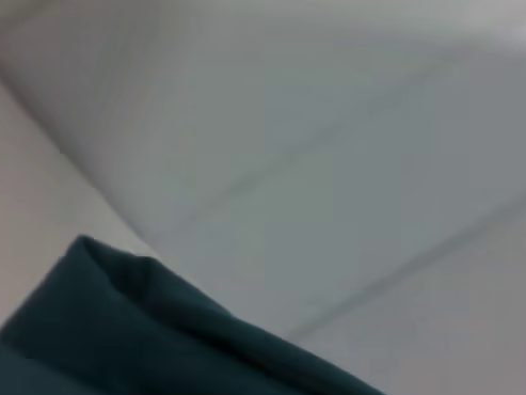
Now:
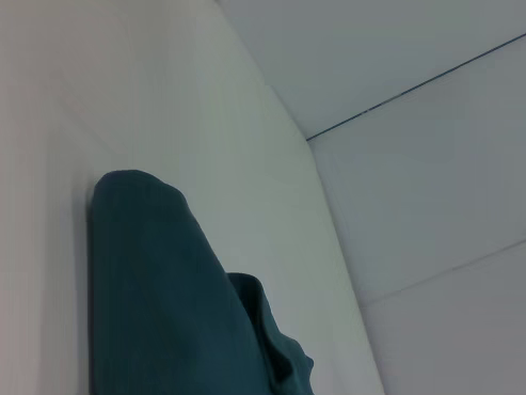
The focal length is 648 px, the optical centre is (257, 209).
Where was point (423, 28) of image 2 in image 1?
[362, 252]
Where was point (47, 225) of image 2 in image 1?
out of view
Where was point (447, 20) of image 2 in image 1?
[384, 244]
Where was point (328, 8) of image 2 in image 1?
[267, 243]
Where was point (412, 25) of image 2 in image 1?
[351, 251]
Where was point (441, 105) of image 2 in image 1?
[393, 324]
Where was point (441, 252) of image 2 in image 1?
out of view
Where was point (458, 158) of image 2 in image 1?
[419, 381]
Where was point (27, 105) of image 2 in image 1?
out of view
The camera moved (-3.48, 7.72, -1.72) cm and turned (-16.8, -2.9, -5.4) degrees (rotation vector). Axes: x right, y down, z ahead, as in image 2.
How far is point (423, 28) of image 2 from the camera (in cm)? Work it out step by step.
Same point in image 1: (362, 252)
Lens distortion: small
With the camera's turn undone = (362, 252) rotated by (16.8, 2.9, 5.4) degrees = (403, 71)
Shift in y = 71 − 28 = 43 px
Pixels from centre = 71 − 209 = -138 px
Depth = (focal length × move down − pixels from centre × move ahead) / shift = (648 × 7.72 − (-138) × (-1.72)) / 43 = (5002.56 − 237.36) / 43 = 4765.2 / 43 = 110.8 cm
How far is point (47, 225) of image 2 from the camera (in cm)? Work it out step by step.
Same point in image 1: out of view, so can't triangulate
Depth ≈ 34.1 cm
